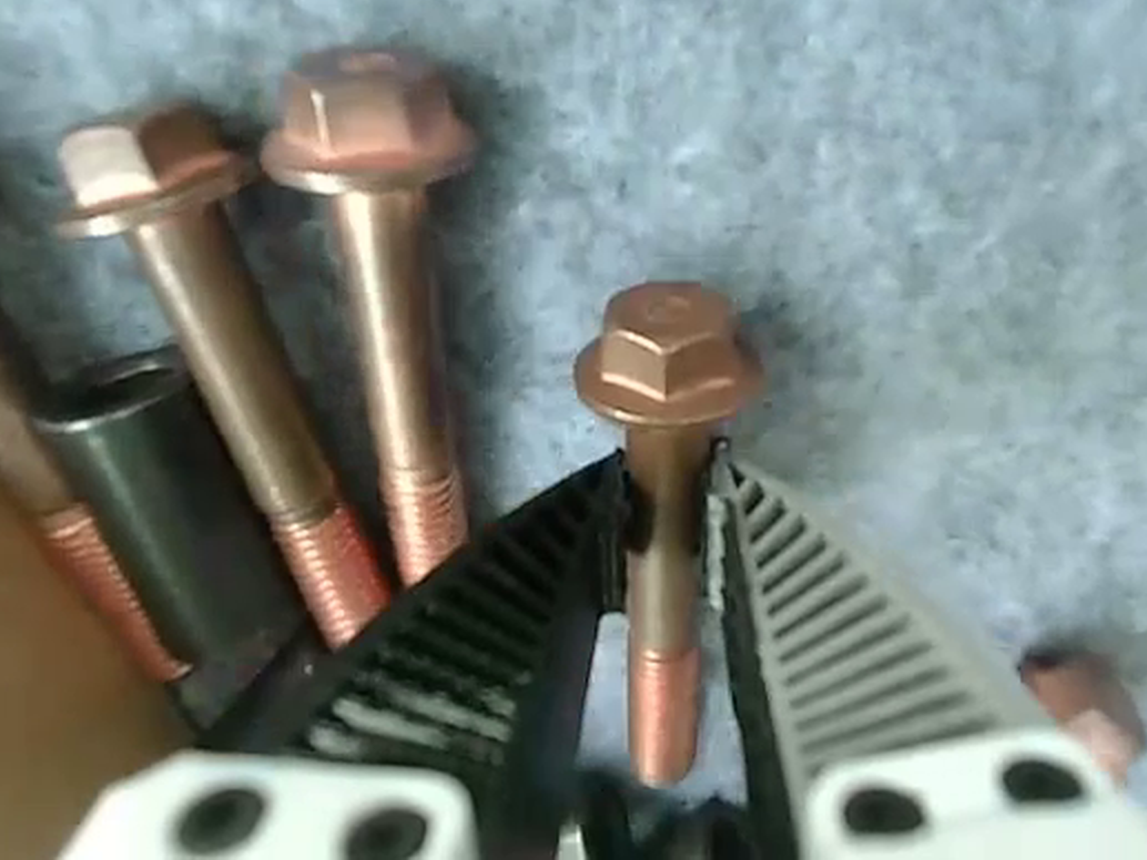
- the dark sleeve seen at (147, 486) estimated length: 4 cm
- depth reading for the dark sleeve seen at (147, 486): 12 cm
- distance camera to the copper bolt seen at (668, 362): 10 cm
